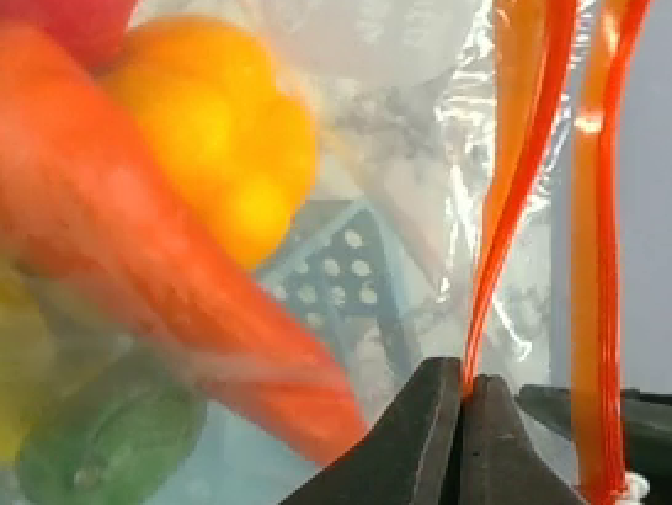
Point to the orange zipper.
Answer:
[542,43]

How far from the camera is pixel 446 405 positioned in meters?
0.122

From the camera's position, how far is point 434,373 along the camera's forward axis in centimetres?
13.6

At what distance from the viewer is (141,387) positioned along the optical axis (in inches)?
8.73

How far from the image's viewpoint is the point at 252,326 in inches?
8.35

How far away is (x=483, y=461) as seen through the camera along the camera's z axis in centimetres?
10.1

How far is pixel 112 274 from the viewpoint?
0.702 feet

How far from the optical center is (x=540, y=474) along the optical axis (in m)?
0.098
